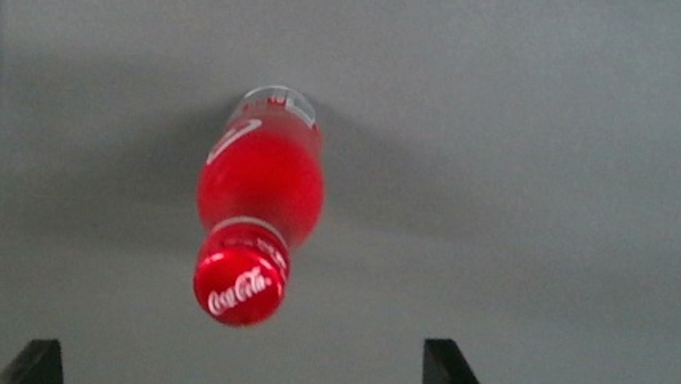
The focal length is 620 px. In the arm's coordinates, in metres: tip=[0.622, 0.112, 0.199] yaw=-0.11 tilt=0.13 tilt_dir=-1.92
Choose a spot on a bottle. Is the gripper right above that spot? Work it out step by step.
Bottle: at (261, 177)
Spot straight below the gripper: (243, 303)
Offset right in the picture ≈ 0.004 m
Offset up in the picture ≈ 0.022 m
Picture right, in the arm's axes = (cos(yaw), sin(yaw)) = (cos(-0.11), sin(-0.11)) = (0.994, -0.110)
Picture up, in the arm's axes = (-sin(yaw), cos(yaw)) = (0.110, 0.994)
Move = offset right × picture right + offset up × picture up = 0.004 × (0.994, -0.110) + 0.022 × (0.110, 0.994) = (0.006, 0.021) m
Goal = tip + move = (0.622, 0.112) + (0.006, 0.021) = (0.628, 0.133) m
Length of the move = √(0.006² + 0.021²) = 0.022 m
Lined up (within 0.02 m)? 0.022 ≥ 0.02, so no
